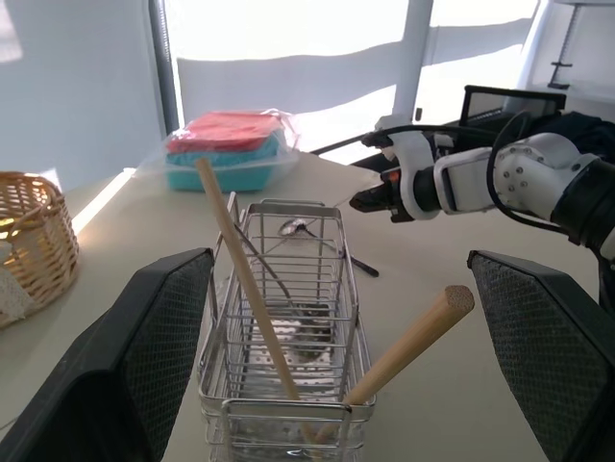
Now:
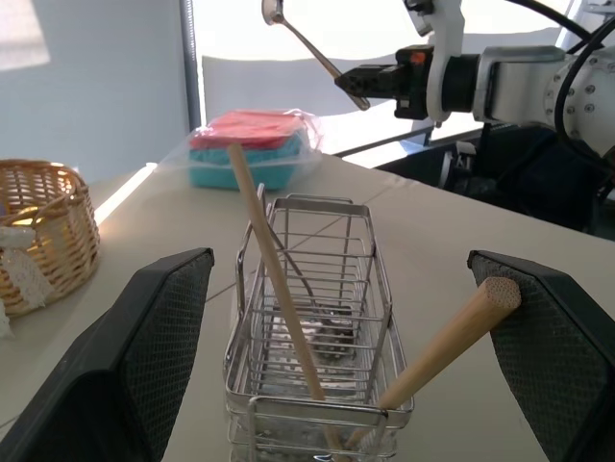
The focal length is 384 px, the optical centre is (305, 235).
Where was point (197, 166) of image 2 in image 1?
[175, 170]
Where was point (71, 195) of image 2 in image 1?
[47, 206]
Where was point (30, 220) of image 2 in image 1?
[5, 234]
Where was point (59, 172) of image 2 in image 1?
[33, 183]
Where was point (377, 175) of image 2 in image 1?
[354, 172]
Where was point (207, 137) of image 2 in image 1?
[184, 140]
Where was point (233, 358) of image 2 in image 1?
[206, 363]
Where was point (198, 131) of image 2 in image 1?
[175, 135]
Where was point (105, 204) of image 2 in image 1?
[82, 213]
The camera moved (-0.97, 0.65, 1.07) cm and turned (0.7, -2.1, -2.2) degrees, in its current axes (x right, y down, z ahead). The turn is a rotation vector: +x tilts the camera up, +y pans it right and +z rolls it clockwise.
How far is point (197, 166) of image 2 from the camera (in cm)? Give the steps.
Match in image 1: (175, 170)
Lens distortion: small
With the camera's turn undone = (175, 170) rotated by (-0.7, 2.1, 2.2) degrees = (193, 171)
Shift in y = 171 - 166 = 5 px, too small to triangulate
Depth by eye: about 63.0 cm
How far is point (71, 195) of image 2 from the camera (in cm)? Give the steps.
Match in image 1: (47, 206)
Lens distortion: small
With the camera's turn undone = (47, 206) rotated by (-0.7, 2.1, 2.2) degrees = (68, 202)
Shift in y = 202 - 195 = 7 px, too small to triangulate
Depth by eye: about 39.4 cm
